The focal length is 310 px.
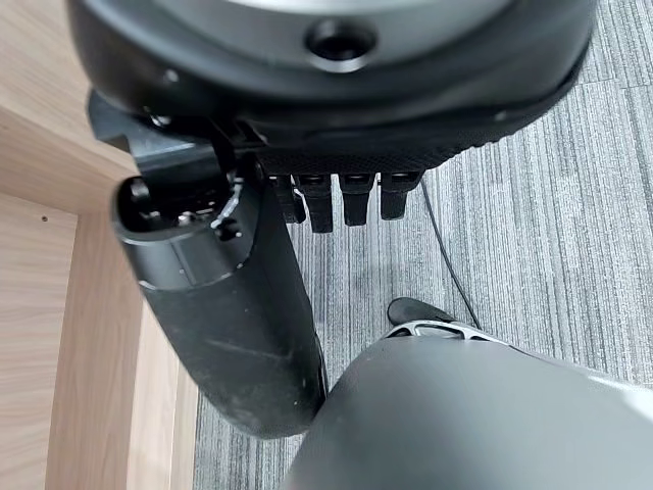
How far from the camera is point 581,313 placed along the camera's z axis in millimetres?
528

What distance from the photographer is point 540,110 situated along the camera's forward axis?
0.190ft

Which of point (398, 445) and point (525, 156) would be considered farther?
point (525, 156)

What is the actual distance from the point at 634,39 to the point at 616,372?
60.9cm

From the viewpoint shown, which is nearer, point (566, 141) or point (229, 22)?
point (229, 22)

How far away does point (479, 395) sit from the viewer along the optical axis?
0.338 feet

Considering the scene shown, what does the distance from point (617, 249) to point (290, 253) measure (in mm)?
679

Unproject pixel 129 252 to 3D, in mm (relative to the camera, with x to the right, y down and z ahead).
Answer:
(-37, -1, 58)

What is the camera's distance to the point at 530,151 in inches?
23.00

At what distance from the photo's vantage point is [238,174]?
2.44 inches

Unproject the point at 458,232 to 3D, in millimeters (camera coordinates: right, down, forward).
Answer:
(254, -45, 595)

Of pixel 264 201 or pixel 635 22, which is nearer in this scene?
pixel 264 201

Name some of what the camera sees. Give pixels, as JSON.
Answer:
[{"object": "wooden panel", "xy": [40, 210]}]

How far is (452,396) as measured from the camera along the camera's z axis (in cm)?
10.3

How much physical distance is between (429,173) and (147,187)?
0.63m

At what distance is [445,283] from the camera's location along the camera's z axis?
0.59 metres

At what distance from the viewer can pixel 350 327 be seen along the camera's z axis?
621mm

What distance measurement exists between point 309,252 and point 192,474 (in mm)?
528
